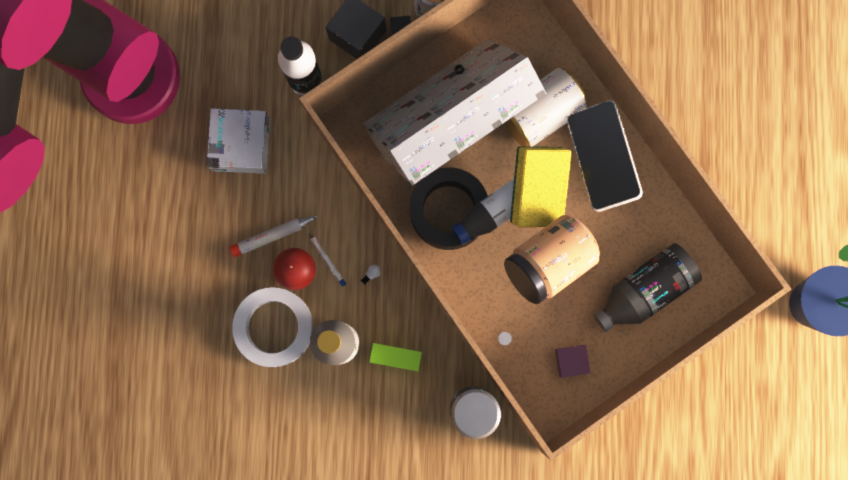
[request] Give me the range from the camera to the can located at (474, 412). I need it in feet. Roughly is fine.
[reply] 4 ft
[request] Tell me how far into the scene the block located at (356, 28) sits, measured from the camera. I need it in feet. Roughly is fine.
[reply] 5 ft
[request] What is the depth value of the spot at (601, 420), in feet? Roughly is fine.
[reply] 4 ft
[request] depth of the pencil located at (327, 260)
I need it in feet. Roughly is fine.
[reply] 5 ft
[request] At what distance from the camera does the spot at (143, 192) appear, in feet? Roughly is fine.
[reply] 5 ft
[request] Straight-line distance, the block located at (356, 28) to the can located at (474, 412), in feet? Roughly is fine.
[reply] 2 ft
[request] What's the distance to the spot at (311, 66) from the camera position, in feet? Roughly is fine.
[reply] 5 ft
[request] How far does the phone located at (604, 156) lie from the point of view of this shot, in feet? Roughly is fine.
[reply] 5 ft
